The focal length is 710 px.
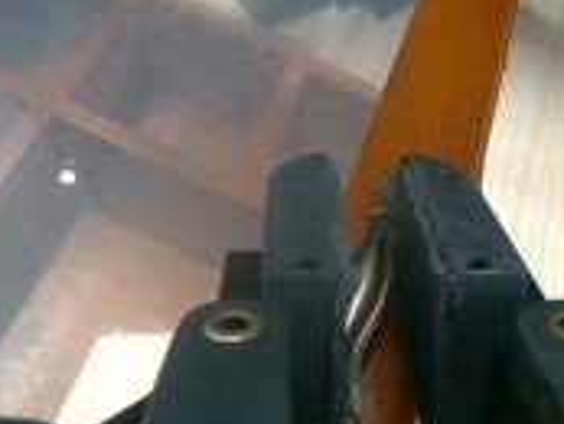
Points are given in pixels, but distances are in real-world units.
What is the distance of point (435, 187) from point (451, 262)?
21 mm

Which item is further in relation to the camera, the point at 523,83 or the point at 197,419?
the point at 523,83

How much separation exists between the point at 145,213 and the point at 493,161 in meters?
0.213

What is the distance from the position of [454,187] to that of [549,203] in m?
0.256

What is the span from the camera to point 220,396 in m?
0.064

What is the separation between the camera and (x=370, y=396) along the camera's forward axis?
0.097 metres

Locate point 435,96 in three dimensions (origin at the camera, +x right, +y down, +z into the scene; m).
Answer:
(0.036, -0.027, 0.165)

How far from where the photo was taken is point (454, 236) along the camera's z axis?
0.275ft

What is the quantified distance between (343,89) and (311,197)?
96mm

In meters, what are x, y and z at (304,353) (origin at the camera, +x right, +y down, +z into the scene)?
(0.003, 0.016, 0.081)

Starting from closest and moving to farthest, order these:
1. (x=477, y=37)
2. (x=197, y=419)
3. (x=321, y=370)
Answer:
(x=197, y=419) → (x=321, y=370) → (x=477, y=37)

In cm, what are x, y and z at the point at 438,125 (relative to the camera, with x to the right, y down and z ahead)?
(3.6, -2.0, 15.9)

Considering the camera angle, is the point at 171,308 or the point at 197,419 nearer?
the point at 197,419

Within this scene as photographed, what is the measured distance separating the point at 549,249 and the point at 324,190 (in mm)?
251

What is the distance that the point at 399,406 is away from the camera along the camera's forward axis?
0.095 m

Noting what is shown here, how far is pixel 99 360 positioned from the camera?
0.143 m

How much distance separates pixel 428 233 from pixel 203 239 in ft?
0.283

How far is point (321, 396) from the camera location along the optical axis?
8.2 cm

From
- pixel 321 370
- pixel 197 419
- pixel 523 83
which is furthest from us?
pixel 523 83

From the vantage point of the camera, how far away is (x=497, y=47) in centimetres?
17.1

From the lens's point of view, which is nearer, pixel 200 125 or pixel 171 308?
pixel 171 308

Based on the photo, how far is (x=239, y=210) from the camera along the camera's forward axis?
0.168 meters

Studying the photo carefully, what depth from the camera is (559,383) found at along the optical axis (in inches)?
2.53
